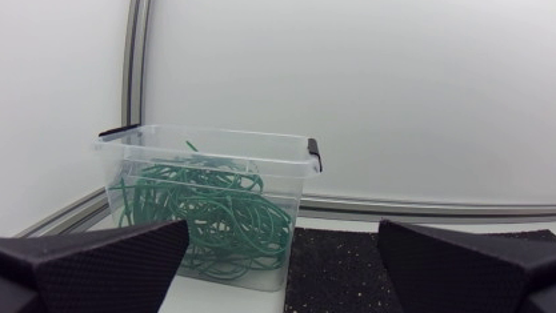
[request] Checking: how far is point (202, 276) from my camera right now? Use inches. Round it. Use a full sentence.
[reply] Relative to the camera, point (202, 276) sits at a depth of 14 in.
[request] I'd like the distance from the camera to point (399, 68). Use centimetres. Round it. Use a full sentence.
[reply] Point (399, 68) is at a depth of 58 cm.
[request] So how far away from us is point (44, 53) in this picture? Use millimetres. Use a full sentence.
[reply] The camera sees point (44, 53) at a depth of 342 mm.
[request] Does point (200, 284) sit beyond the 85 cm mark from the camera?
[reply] No
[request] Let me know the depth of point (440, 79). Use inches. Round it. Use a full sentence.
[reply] Seen from the camera, point (440, 79) lies at a depth of 22 in.
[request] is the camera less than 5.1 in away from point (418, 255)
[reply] Yes
